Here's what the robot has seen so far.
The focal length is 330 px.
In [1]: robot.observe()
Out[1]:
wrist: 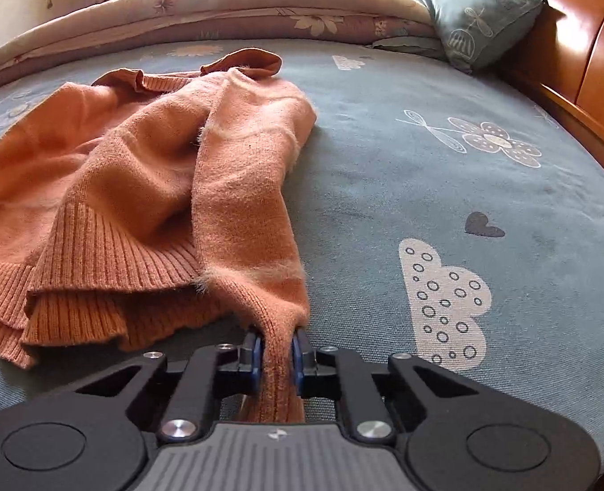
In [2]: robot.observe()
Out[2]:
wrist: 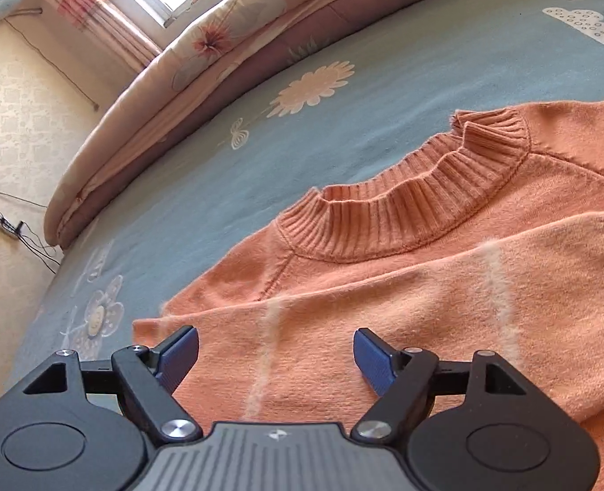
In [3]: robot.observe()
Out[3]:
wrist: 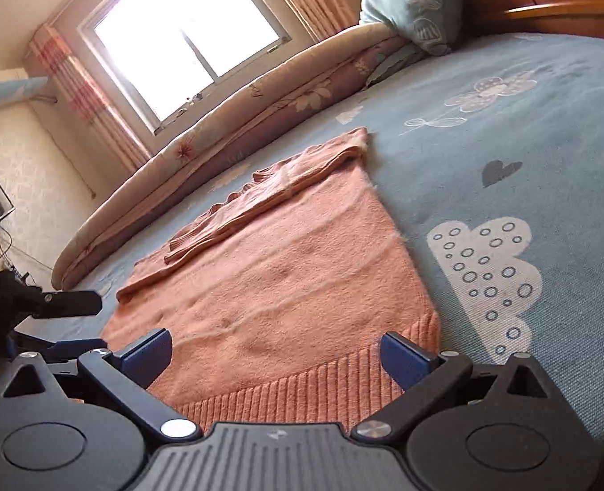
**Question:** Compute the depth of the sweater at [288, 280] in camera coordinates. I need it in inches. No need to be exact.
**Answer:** 12 in

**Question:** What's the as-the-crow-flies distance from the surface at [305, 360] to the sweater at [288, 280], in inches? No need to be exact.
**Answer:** 4 in

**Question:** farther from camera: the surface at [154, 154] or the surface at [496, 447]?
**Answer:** The surface at [154, 154]

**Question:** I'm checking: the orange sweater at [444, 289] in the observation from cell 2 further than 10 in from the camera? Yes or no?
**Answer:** No

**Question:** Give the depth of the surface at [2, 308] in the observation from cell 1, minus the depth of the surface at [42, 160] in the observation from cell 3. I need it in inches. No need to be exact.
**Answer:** -73 in

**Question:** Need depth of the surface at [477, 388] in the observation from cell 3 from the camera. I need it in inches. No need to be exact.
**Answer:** 3 in

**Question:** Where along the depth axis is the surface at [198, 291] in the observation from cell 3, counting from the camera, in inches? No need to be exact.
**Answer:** 15 in

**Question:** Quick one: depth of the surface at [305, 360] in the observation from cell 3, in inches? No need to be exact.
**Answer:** 8 in

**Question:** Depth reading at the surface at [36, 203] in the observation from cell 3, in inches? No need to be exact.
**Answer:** 73 in

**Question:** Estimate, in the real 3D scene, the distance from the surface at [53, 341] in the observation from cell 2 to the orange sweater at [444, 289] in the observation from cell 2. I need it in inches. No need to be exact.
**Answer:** 28 in

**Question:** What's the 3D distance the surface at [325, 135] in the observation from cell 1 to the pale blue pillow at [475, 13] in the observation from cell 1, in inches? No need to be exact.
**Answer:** 30 in

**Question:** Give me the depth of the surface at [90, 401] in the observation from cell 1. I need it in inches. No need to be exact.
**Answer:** 2 in

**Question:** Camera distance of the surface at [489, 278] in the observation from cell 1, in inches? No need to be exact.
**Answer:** 9 in

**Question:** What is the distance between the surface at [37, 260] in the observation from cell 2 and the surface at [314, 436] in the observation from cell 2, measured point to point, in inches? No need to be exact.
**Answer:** 75 in

